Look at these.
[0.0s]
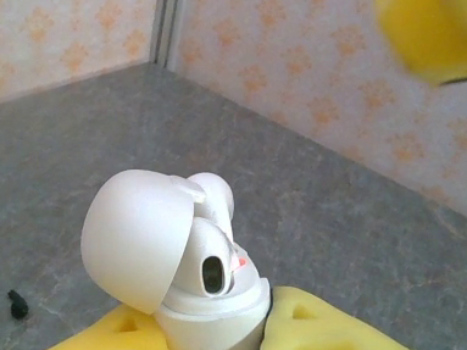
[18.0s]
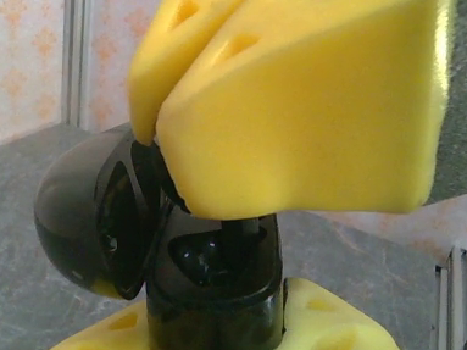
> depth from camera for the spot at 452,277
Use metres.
Approx. 0.686 m.
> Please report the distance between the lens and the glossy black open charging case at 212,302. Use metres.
Approx. 0.064 m.
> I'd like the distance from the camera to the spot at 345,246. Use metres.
Approx. 0.706 m.
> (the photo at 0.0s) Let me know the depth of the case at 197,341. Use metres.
Approx. 0.076 m.
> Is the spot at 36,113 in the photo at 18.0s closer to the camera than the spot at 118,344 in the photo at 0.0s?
No.
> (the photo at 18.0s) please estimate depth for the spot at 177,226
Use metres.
Approx. 0.079 m.
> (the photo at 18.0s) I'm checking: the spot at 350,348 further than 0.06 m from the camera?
Yes.
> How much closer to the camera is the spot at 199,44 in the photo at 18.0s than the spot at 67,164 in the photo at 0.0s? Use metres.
0.516 m.
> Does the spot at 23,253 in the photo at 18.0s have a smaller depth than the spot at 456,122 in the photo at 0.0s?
Yes.
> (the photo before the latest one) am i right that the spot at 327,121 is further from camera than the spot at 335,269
Yes.
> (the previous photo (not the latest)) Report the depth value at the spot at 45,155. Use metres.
Approx. 0.583 m.
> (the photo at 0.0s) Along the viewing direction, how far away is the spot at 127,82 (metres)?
Approx. 0.807 m.
